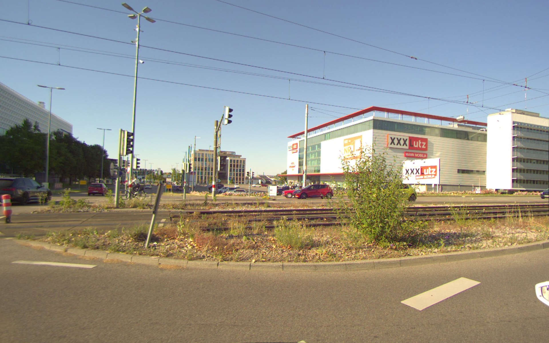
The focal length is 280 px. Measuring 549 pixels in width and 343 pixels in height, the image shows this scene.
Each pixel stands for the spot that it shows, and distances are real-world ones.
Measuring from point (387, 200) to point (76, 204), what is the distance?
13.1m

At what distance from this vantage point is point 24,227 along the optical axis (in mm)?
7512

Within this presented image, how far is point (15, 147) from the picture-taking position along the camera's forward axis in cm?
5756

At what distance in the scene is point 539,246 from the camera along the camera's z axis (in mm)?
6131

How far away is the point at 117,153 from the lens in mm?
13024

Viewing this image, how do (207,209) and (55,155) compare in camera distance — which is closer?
(207,209)

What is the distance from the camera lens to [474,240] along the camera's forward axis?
626 centimetres

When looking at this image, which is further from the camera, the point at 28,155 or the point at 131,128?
the point at 28,155

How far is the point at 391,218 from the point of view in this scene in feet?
16.9

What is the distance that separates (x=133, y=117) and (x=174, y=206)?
11.7 metres

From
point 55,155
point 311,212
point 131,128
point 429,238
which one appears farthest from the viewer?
point 55,155

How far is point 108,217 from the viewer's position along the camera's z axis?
378 inches

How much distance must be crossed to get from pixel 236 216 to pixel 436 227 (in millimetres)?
6916

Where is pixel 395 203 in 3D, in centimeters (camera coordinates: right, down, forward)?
(228, 56, 543)

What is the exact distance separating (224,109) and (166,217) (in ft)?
33.8

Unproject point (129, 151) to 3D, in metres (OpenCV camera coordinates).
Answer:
(-6.90, -1.01, 13.20)

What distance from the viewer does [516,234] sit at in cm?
719

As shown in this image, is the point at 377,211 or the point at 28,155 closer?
the point at 377,211

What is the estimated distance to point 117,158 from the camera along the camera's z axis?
42.7 feet

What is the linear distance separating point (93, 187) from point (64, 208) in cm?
2468

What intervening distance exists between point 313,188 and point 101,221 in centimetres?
2074

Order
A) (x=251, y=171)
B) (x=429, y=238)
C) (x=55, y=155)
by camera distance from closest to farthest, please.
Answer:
(x=429, y=238) → (x=251, y=171) → (x=55, y=155)

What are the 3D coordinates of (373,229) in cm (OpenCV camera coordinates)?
(185, 102, 535)
